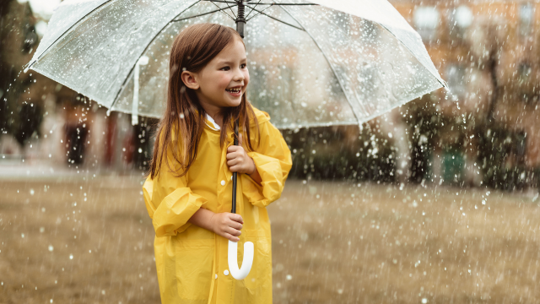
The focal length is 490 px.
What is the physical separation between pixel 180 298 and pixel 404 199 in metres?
11.6

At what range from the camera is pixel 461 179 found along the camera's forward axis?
64.4 feet

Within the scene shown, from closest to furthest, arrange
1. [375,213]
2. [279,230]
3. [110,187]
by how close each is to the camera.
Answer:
[279,230] < [375,213] < [110,187]

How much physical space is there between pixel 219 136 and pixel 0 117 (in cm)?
2131

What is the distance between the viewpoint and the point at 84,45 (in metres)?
2.77

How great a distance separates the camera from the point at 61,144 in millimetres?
33188

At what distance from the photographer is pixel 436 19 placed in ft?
68.9

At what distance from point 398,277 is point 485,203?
29.4 feet

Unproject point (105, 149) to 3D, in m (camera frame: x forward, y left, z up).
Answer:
(31.67, 10.72, 0.19)

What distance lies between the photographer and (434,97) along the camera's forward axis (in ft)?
63.3

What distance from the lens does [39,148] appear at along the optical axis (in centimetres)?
3688

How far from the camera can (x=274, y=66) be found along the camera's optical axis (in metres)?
3.34

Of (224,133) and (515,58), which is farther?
(515,58)

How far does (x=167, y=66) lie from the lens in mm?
3096

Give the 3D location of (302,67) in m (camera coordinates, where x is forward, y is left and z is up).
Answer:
(3.27, -0.22, 0.56)

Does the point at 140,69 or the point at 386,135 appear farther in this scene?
the point at 386,135

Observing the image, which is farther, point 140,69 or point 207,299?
point 140,69

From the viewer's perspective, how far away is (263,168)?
6.85ft

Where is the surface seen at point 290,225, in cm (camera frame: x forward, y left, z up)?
(773, -33, -117)

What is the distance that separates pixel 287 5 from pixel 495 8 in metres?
23.8

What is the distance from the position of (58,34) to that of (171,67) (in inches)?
31.7

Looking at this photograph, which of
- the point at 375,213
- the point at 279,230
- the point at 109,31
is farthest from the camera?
the point at 375,213

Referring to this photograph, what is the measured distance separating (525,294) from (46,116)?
2817 centimetres
